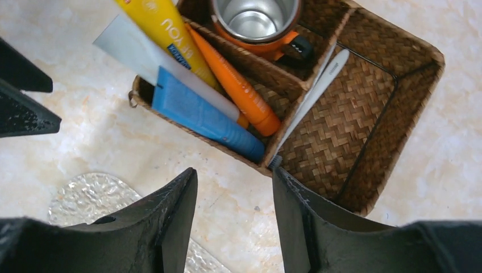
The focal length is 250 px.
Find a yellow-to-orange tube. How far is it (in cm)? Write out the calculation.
Location: (256, 110)
Endpoints: (222, 85), (237, 72)
Span in the image = sqrt((237 - 222)^2 + (85 - 72)^2) = 20 px
True span ≈ 2.1 cm
Distance = focal length * true span / span in the image = 250 * 2.1 / 20 = 26.2 cm
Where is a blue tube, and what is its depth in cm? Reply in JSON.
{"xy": [178, 102], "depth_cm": 20.4}
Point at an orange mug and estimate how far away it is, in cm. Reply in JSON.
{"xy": [255, 23], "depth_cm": 26.5}
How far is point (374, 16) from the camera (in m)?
0.241
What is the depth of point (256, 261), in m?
0.309
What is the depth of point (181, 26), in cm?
22.8
